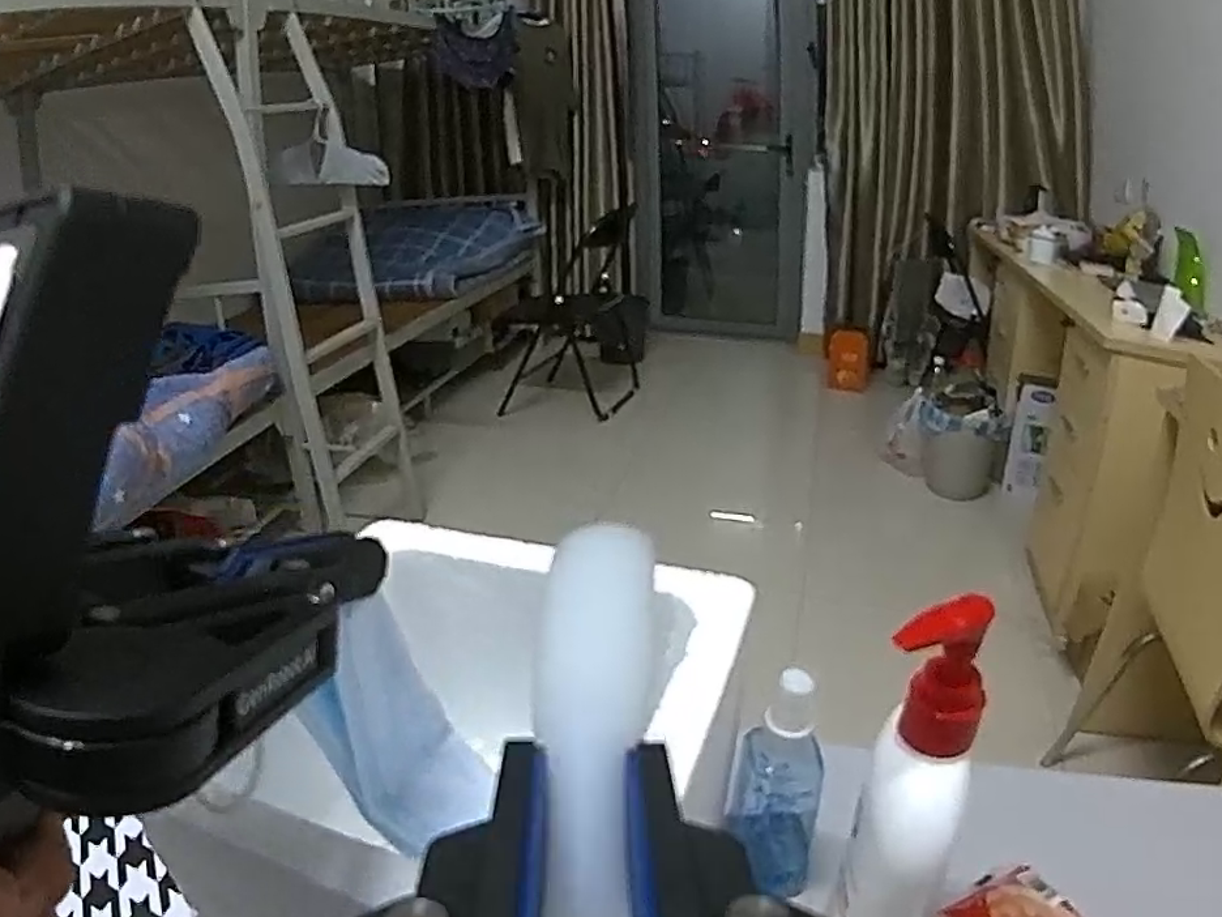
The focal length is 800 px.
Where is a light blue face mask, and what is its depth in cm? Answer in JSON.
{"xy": [381, 728], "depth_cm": 23.9}
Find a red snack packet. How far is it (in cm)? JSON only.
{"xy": [1012, 916], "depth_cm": 30.7}
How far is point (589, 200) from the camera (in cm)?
343.8
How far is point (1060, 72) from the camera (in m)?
2.491
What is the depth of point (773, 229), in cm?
347.0
